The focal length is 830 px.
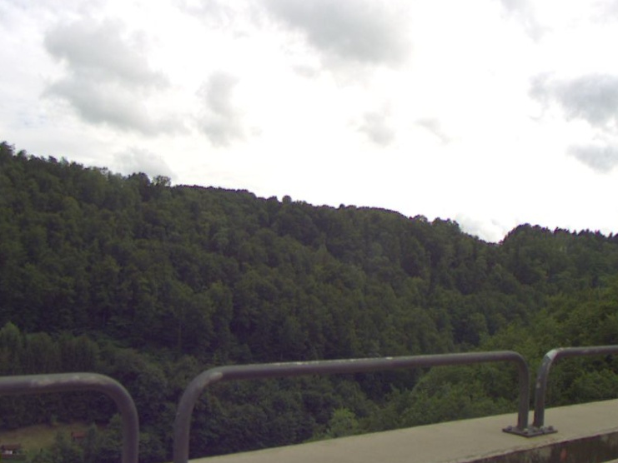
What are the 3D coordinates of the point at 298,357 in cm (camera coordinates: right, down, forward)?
(-5, 45, 297)

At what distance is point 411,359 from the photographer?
345 centimetres

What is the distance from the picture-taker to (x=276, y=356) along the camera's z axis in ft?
9.33

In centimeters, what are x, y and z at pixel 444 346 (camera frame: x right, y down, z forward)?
(55, 47, 348)

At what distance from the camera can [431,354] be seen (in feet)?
11.5

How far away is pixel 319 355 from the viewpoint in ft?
9.97

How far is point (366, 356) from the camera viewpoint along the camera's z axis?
3.20 m

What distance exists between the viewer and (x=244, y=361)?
9.18ft

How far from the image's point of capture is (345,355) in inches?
123

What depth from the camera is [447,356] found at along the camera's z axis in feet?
11.7

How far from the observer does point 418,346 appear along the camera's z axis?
3.36 metres
